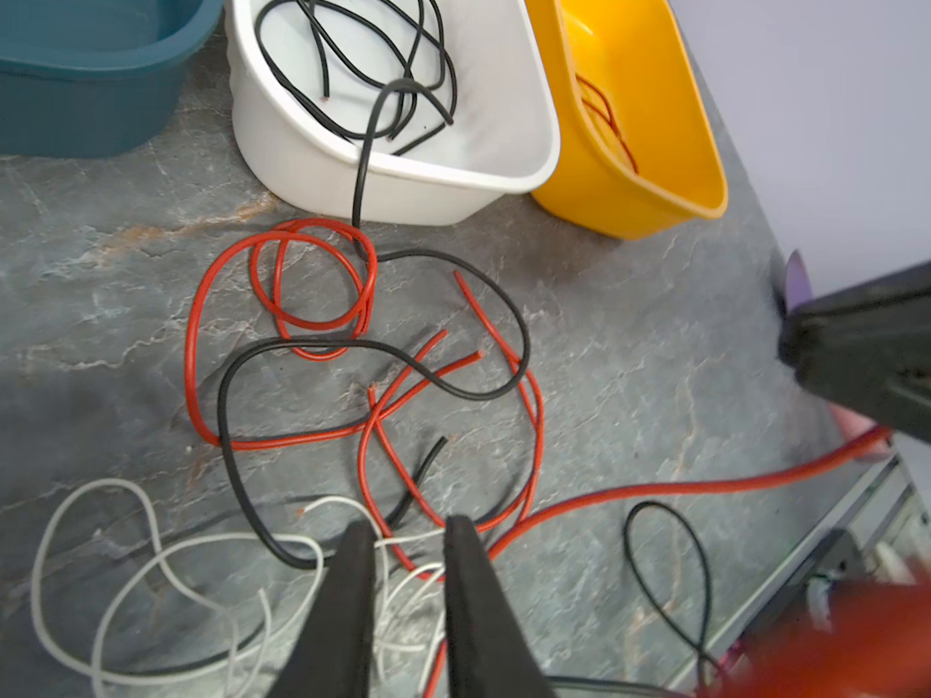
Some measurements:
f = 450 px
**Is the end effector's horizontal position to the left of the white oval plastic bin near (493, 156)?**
Yes

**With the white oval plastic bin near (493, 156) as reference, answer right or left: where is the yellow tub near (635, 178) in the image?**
Right

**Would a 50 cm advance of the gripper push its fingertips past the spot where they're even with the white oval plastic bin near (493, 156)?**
Yes

